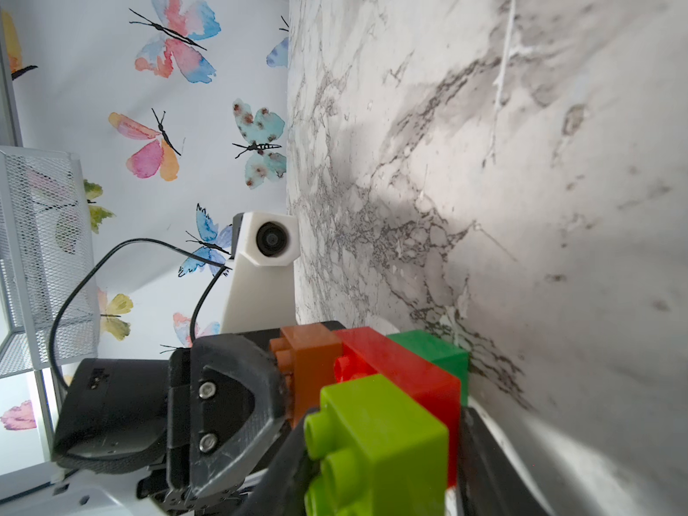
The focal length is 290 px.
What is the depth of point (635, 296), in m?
0.063
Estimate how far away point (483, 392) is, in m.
0.104
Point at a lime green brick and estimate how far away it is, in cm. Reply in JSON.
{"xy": [378, 442], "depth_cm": 6.0}
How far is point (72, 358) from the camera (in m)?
0.564
